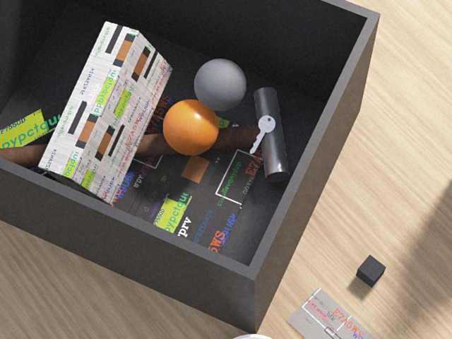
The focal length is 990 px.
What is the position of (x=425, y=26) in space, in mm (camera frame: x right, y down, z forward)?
(246, -176, 1227)

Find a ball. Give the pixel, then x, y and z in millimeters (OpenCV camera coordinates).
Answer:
(219, 85), at (-6, -89, 1050)

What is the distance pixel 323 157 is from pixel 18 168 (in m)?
0.30

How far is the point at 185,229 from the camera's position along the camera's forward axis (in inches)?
44.02

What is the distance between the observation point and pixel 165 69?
109.5 cm

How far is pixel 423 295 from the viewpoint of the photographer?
1.10 meters

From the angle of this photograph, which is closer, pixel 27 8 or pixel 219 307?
pixel 219 307

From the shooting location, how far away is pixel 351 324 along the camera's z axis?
3.567 feet

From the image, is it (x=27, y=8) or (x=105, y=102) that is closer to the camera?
(x=105, y=102)

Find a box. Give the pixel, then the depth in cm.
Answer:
(106, 114), 101.7 cm

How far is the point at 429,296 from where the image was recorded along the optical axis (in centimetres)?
109.7

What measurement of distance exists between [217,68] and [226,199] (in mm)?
160

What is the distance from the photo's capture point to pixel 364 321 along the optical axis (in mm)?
1089

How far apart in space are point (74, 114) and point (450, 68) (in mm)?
470

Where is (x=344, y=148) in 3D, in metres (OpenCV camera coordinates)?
(0.139, -0.024, 1.168)

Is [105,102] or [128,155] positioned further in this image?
[128,155]

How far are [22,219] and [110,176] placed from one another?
0.382ft

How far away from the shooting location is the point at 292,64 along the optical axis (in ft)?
3.74

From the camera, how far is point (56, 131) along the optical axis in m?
1.02
